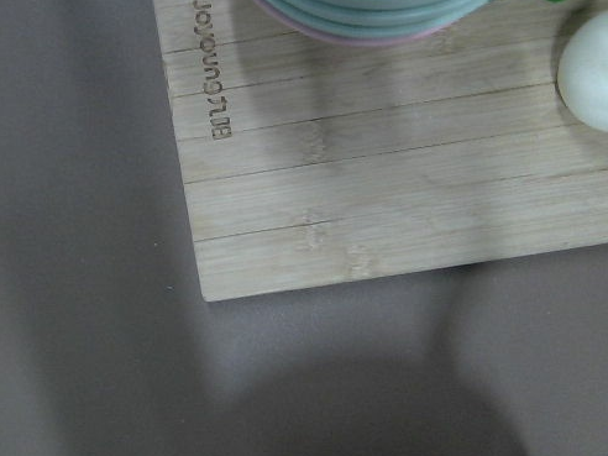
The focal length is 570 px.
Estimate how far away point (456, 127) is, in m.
0.291
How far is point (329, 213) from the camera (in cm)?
29.7
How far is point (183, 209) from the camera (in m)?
0.315
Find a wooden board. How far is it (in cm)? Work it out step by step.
Location: (429, 153)
Endpoints: (168, 95), (565, 41)
Size in pixels = √((565 − 168)² + (95 − 41)²) = 401 px
Actual size ≈ 20.2 cm
Depth = focal length × actual size ÷ size in pixels = 570 × 20.2 ÷ 401 = 28.7 cm
